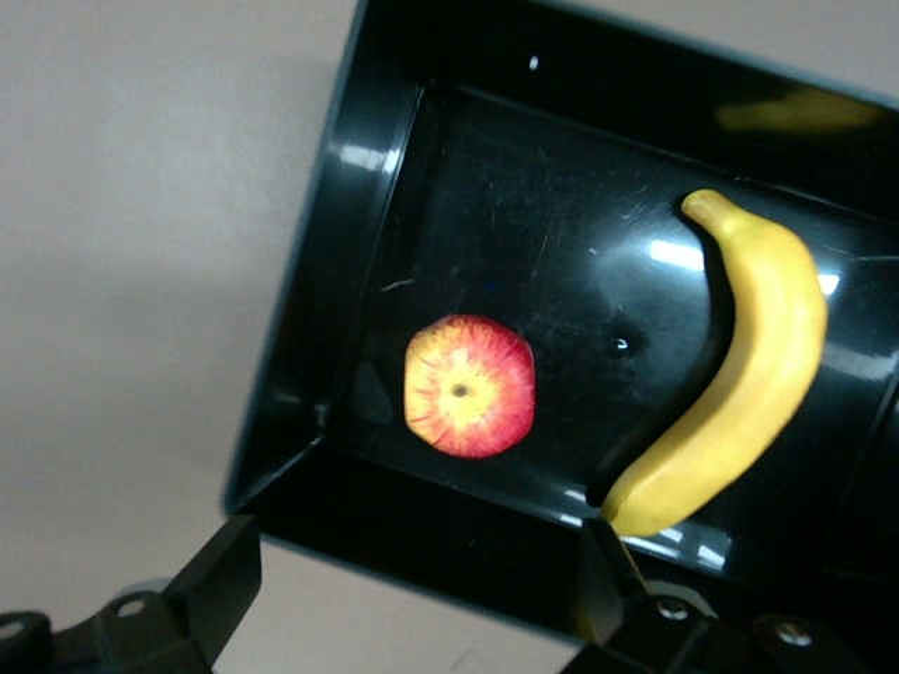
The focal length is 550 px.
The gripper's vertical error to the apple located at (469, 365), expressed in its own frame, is 4.4 centimeters up.
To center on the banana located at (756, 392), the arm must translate right.
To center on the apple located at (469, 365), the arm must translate right.
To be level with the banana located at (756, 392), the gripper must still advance 10.9 centimeters.
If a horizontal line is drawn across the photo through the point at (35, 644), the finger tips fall above it.
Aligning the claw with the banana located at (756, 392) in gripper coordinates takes 16.1 centimeters right and 2.8 centimeters up.
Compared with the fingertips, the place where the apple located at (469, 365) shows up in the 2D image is higher.
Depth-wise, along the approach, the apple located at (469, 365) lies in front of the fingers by 9.1 centimeters.
